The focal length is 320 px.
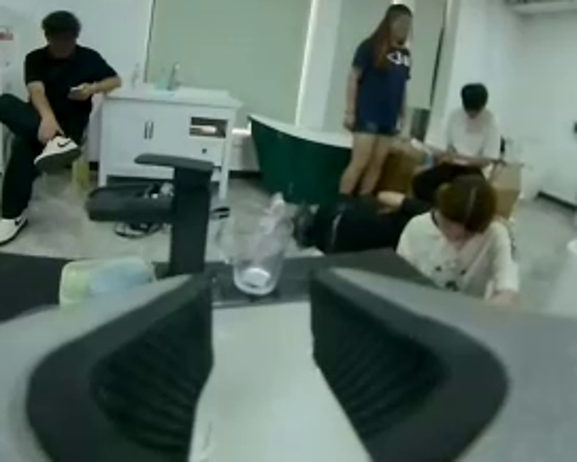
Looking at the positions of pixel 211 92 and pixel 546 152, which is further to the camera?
pixel 546 152

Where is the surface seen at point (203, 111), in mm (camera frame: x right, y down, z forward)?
(-614, -838, 2145)

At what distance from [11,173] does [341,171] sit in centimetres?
227.9

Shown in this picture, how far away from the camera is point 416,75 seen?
11.099ft

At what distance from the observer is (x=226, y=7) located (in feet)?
7.577

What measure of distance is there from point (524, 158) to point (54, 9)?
222.24 inches

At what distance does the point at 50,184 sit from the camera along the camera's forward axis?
80.42 inches

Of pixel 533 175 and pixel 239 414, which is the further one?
pixel 533 175

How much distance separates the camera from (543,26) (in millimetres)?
3133

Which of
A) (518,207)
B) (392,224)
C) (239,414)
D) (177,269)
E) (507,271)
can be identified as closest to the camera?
(239,414)

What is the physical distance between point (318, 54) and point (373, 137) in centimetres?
117.6

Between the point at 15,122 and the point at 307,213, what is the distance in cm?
177.2

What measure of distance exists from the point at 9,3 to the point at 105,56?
3.185 ft

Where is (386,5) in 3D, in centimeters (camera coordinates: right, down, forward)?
(113.5, -231.4, 280.5)

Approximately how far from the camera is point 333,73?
2.969 meters

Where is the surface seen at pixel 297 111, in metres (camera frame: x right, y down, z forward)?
(0.104, -1.181, 3.081)

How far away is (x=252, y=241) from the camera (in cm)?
43.4

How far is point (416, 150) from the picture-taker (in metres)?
2.809

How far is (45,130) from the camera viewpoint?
135.9 centimetres

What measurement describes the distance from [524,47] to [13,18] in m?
5.916

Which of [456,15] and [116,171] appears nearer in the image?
[116,171]

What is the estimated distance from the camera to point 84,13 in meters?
1.867

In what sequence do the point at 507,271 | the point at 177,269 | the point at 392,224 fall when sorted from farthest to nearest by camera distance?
1. the point at 392,224
2. the point at 507,271
3. the point at 177,269
